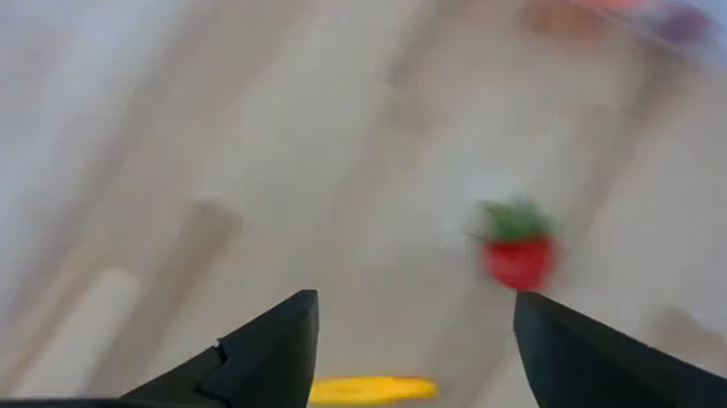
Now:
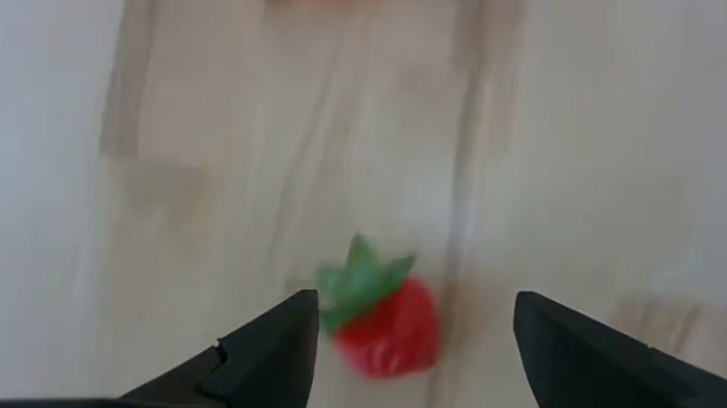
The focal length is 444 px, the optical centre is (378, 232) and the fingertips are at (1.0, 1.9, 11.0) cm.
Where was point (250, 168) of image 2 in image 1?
[466, 127]
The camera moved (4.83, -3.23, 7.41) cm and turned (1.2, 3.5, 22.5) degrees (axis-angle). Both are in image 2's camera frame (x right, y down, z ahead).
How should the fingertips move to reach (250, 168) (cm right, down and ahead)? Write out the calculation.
In image 1: (466, 127)
Lens distortion: small
Corrected for the turn = (466, 127) rotated by (-1.2, -3.5, -22.5) degrees = (394, 117)
Disparity in x = 394 - 250 = 144 px
Pixels from centre = 394 - 378 = 16 px
Depth = (focal length * move right - pixels from centre * move ahead) / disparity = (444 * 4.83 - 16 * 7.41) / 144 = (2144.52 - 118.56) / 144 = 2025.96 / 144 = 14.1 cm
Right of the camera = (x - centre x) * depth / focal length = (250 - 378) * 14.1 / 444 = -4.1 cm
Down from the camera = (y - centre y) * depth / focal length = (168 - 232) * 14.1 / 444 = -2.0 cm
From the fingertips = (right, down, depth) - fingertips = (-4.1, -2.0, 14.1) - (1.0, 1.9, 11.0) = (-5.1, -3.9, 3.1) cm
Would the fingertips close on that exact spot? no
